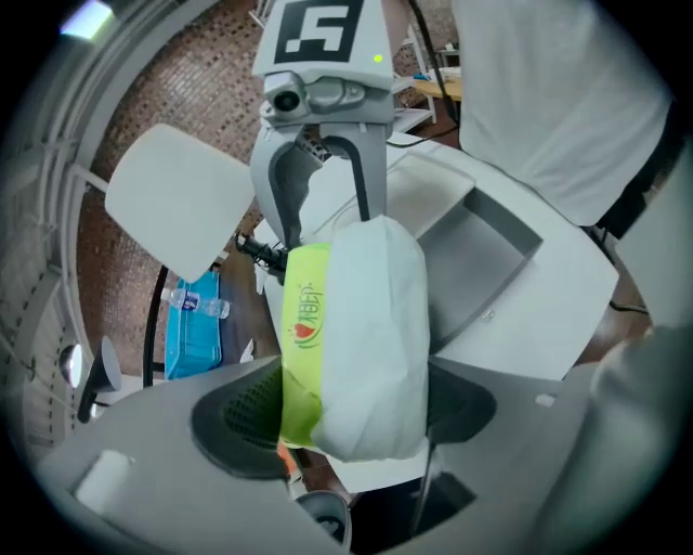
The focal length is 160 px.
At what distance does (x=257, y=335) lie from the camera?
14.91 inches

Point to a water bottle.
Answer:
(203,307)

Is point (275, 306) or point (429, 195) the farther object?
point (275, 306)

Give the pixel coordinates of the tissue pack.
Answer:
(357,337)

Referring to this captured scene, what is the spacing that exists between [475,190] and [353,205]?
0.645 ft

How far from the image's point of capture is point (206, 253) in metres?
0.163

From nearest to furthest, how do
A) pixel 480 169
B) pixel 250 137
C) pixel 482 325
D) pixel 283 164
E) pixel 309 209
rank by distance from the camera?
pixel 283 164 → pixel 482 325 → pixel 480 169 → pixel 309 209 → pixel 250 137

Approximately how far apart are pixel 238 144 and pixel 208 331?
191.5 cm

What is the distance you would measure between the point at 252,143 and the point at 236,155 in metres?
0.220

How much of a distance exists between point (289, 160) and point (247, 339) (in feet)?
1.457

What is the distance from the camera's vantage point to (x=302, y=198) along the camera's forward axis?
0.149 meters

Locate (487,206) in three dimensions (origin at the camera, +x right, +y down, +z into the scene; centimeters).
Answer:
(21.3, -10.6, 18.6)

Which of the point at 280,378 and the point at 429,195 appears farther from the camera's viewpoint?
the point at 429,195

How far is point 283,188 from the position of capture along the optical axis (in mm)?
126

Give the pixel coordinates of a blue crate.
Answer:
(193, 341)

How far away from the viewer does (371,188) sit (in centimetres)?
11.4

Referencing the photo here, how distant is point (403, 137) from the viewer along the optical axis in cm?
40.1

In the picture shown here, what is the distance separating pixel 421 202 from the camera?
21.0 cm

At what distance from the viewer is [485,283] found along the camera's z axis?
0.194 metres

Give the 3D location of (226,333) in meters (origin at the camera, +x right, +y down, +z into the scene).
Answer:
(-0.395, 0.187, 0.456)
